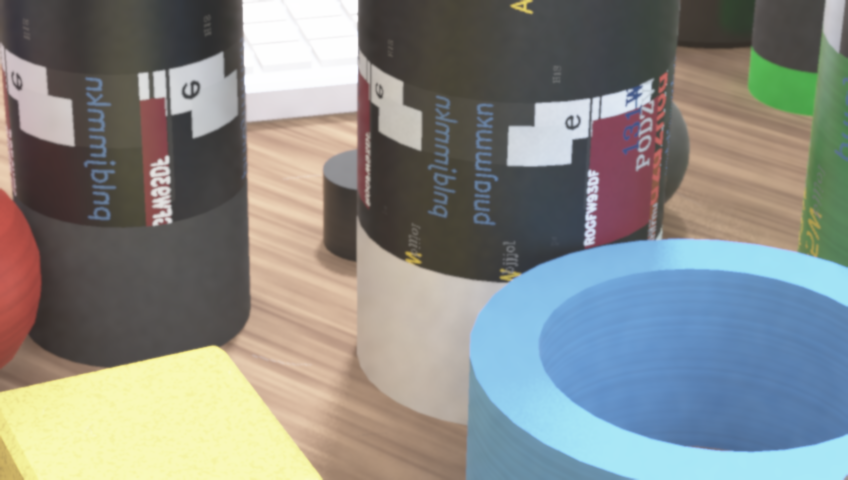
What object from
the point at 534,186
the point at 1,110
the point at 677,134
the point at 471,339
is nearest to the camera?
the point at 471,339

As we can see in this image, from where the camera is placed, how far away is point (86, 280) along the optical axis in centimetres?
50.3

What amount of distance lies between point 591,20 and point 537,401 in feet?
0.29

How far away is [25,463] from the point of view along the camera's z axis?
0.43 meters

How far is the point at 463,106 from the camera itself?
455mm

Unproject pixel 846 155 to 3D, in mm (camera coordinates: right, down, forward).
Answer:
(100, -20, 483)

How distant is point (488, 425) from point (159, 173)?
0.394ft

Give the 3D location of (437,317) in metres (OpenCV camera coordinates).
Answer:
(0.003, 0.018, 0.483)

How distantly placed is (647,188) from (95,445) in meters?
0.14

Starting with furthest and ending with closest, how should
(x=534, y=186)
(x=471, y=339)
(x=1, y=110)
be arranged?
(x=1, y=110), (x=534, y=186), (x=471, y=339)

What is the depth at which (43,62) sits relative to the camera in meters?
0.48

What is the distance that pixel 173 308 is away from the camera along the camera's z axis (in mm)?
509

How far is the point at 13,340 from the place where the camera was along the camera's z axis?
1.595 feet

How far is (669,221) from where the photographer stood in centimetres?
59.2

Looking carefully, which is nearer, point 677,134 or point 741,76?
point 677,134

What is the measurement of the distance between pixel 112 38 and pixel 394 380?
0.353ft

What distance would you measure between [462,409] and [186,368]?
71 millimetres

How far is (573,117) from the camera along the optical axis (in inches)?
17.95

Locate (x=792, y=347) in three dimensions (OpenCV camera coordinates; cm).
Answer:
(8.4, 2.5, 46.5)

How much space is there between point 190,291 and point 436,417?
7.0 centimetres

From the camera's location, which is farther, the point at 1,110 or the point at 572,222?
the point at 1,110

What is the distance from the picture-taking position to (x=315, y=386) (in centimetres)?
50.8
